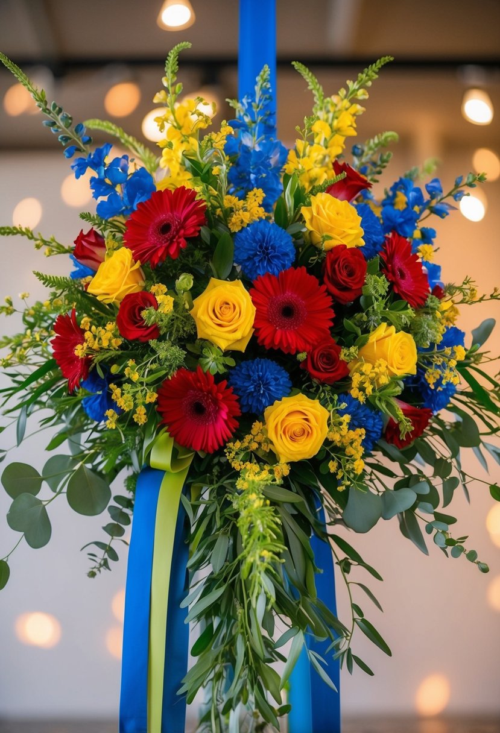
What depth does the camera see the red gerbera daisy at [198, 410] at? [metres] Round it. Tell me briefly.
Seen from the camera, the red gerbera daisy at [198, 410] lies at a depth of 1.1m.
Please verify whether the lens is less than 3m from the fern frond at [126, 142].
Yes.
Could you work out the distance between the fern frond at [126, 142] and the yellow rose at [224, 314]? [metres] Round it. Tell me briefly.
The fern frond at [126, 142] and the yellow rose at [224, 314] are 0.4m apart.
